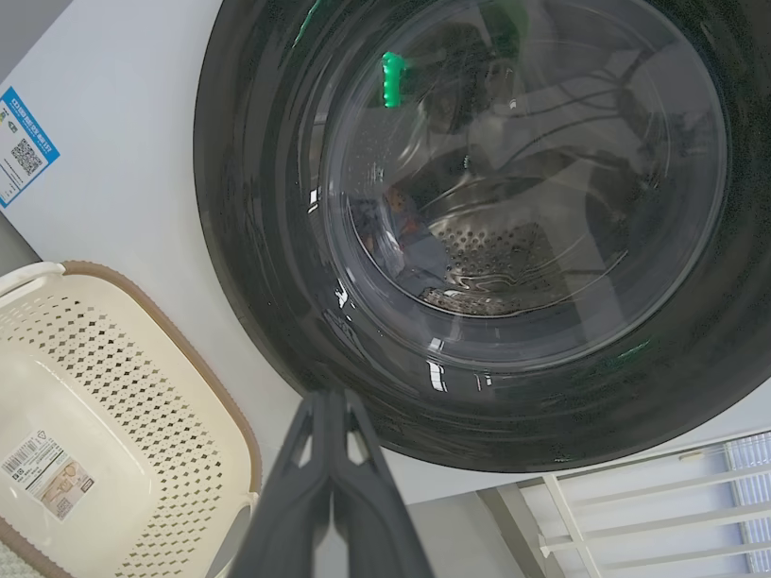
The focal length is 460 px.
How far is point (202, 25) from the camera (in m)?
0.325
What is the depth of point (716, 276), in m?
0.316
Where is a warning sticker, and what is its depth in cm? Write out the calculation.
Position in the image: (39, 465)
Endpoints: (18, 446), (79, 500)
Span in the image = √((79 - 18)² + (500 - 446)²) = 81 px
Actual span ≈ 7.7 cm
Distance from the camera = focal length × actual span / span in the image = 460 × 7.7 / 81 = 43.7 cm
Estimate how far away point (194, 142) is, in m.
0.343
